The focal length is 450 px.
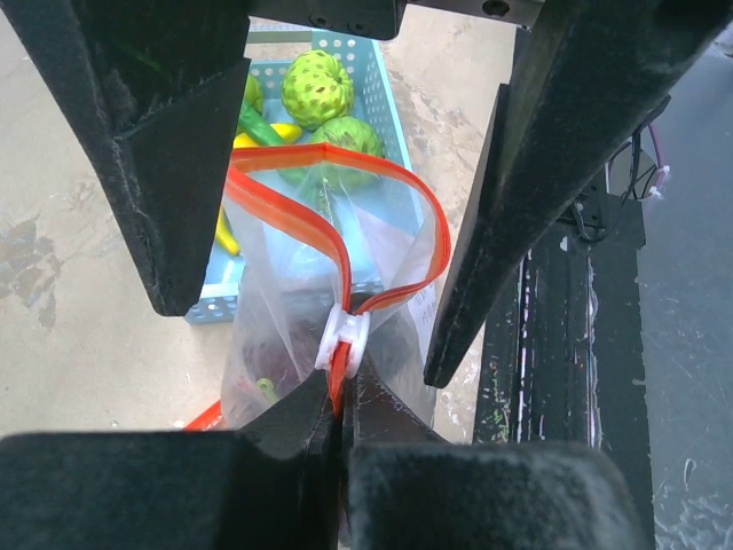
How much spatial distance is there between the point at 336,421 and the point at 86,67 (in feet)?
0.24

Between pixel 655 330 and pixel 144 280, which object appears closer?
pixel 144 280

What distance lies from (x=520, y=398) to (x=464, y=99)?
1.191 ft

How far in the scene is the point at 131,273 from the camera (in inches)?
15.64

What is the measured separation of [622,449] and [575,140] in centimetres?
38.5

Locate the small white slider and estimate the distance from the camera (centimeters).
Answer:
(345,337), 10.4 centimeters

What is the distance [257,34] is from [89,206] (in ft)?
0.77

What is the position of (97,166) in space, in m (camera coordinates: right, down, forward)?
(-0.051, -0.021, 0.081)

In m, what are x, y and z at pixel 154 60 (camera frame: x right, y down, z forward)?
(-0.039, -0.039, 0.078)

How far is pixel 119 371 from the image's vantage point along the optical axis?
35.7 cm

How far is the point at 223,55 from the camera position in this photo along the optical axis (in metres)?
0.10

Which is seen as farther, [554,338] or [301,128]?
[301,128]

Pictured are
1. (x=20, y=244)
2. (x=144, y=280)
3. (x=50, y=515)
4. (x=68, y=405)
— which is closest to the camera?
(x=50, y=515)

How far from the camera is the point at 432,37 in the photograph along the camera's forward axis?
1.955 feet

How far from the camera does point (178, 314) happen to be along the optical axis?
0.356 ft

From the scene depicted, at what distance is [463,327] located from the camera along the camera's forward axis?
0.09 meters

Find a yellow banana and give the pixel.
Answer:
[227, 235]

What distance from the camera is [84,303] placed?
1.246 ft

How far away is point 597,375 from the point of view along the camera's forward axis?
1.281ft

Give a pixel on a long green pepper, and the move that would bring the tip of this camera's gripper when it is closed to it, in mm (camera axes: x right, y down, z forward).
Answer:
(261, 125), offset (-95, -168, 267)
